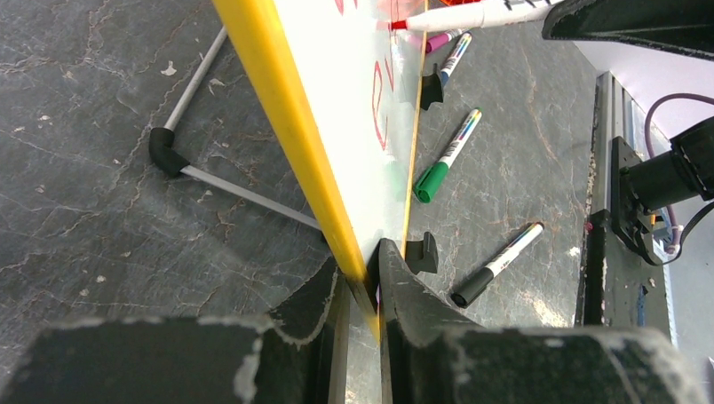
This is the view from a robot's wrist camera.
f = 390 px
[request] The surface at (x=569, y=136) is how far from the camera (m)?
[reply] ~0.473 metres
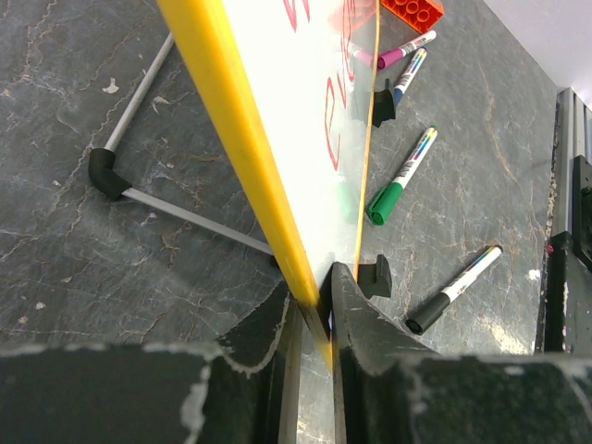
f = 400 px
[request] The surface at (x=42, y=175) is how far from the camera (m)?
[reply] ~0.184 metres
